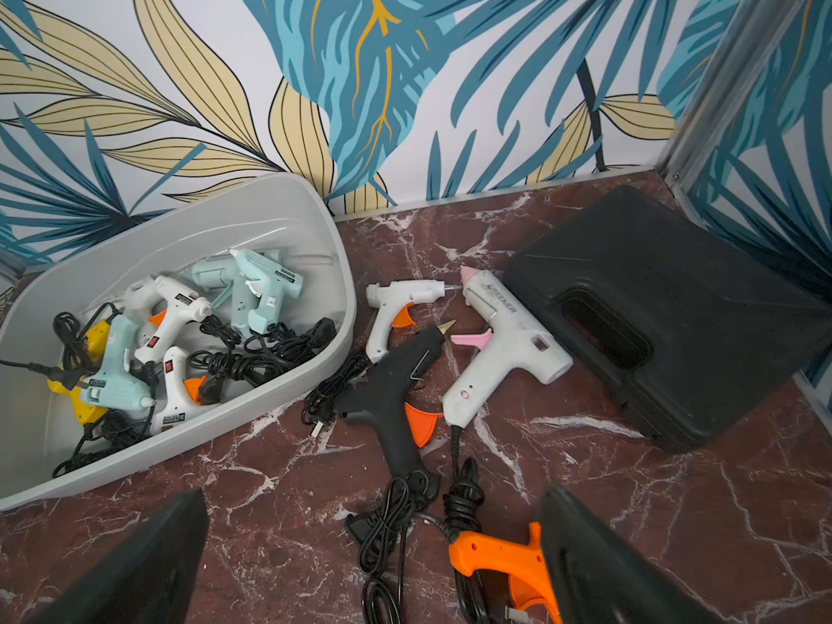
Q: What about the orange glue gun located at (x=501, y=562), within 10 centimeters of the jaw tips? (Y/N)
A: N
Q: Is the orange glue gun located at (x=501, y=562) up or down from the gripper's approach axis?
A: down
